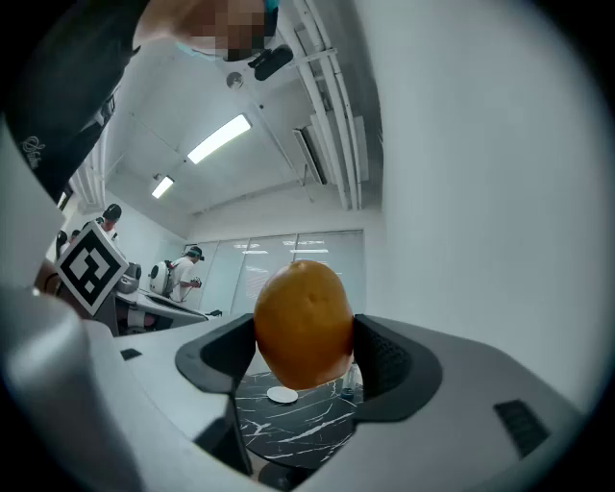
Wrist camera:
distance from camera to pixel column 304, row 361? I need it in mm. 65 millimetres
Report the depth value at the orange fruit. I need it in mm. 65 millimetres
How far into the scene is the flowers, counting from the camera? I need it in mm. I'd need a view that shows the flowers, and this one doesn't.
